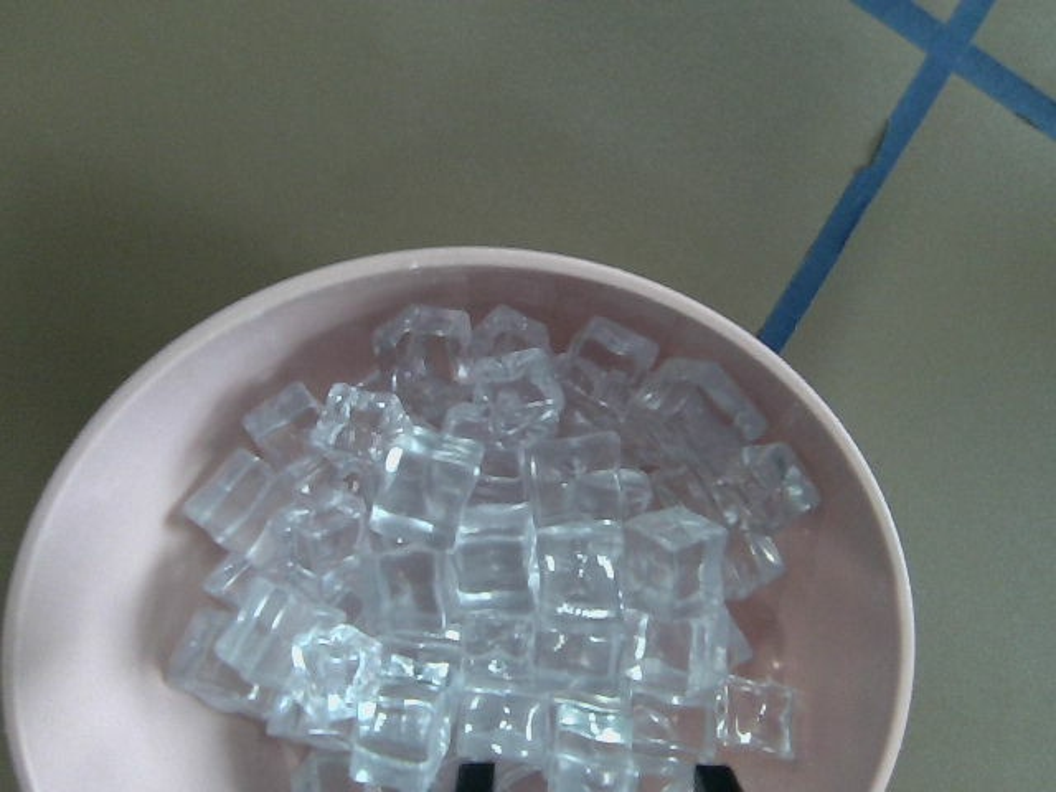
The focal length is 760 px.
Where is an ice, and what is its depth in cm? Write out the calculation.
Position in the image: (672, 570)
Edges: (675, 507), (675, 616)
Apparent size = 616 - 507 = 109 px
Physical size ≈ 3.0 cm
Depth = focal length * physical size / apparent size = 760 * 3.0 / 109 = 20.9 cm
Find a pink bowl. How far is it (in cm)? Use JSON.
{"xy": [111, 568], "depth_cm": 18.7}
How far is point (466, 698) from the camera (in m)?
0.20
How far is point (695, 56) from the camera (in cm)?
24.0
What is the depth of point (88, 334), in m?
0.24
